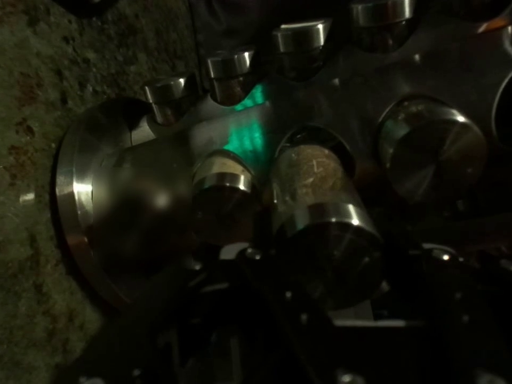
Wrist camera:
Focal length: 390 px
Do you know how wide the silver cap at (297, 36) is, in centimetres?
2.0 cm
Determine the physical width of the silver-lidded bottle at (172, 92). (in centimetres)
3.9 cm
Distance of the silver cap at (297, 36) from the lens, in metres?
0.273 m
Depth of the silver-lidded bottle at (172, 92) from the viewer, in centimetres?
29.9 cm
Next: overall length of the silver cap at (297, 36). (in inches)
1.5 in
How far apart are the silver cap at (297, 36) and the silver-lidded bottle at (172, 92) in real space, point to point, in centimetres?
10.1 cm
